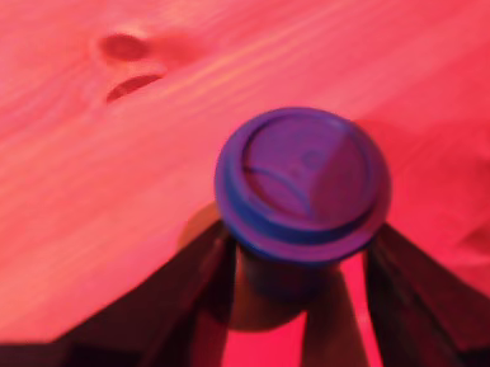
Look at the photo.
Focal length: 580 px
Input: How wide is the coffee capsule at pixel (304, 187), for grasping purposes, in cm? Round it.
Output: Best guess: 3 centimeters.
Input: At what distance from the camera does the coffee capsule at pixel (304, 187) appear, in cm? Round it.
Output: The coffee capsule at pixel (304, 187) sits about 10 centimeters away.
